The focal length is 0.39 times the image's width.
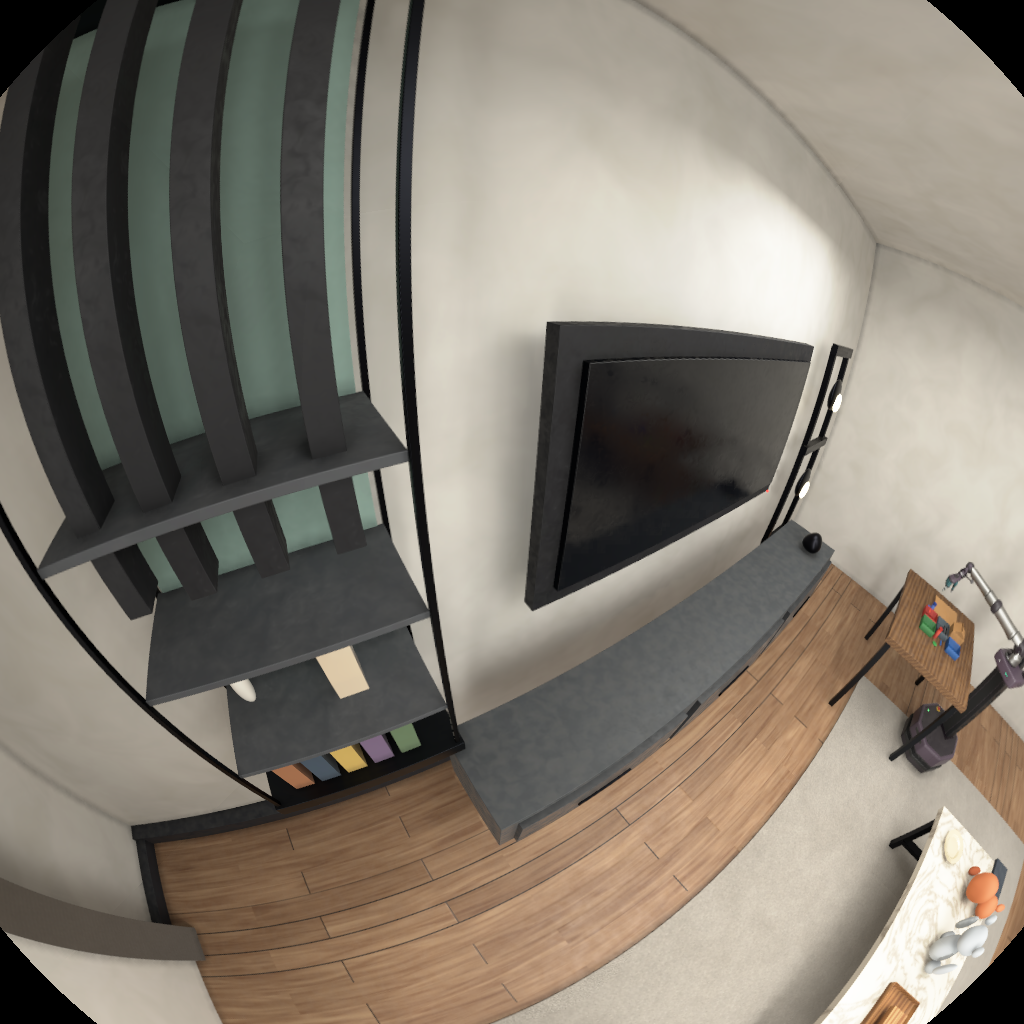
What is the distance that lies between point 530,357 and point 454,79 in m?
0.73

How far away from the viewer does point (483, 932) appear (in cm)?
108.1

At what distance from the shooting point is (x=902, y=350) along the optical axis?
80.28 inches

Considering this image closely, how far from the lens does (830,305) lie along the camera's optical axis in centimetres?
176.0

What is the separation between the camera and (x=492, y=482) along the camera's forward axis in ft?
3.67

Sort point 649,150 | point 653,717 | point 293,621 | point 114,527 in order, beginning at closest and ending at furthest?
point 114,527
point 293,621
point 649,150
point 653,717

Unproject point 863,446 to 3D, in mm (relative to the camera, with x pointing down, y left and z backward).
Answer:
(-618, -3316, -2677)

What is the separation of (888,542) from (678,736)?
2.92 m

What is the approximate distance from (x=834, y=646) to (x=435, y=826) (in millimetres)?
3216

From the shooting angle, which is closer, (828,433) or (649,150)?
(649,150)

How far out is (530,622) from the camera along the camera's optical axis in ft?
5.36

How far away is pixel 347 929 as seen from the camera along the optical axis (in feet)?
3.27

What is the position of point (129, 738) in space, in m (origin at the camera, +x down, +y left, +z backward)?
(0.839, 1.416, -0.799)

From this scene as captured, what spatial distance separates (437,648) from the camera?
0.75m

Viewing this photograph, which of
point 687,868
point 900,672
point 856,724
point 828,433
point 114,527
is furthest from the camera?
point 828,433

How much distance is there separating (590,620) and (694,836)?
4.553ft

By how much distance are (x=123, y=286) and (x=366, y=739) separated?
3.304 ft

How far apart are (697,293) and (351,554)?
134.4 centimetres

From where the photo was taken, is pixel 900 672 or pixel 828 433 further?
pixel 828 433

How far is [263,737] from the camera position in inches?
29.88

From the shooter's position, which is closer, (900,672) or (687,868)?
(687,868)

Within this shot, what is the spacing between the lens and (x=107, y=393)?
27.3 centimetres

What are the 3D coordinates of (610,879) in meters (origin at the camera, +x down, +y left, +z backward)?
(1.796, -0.481, -1.308)
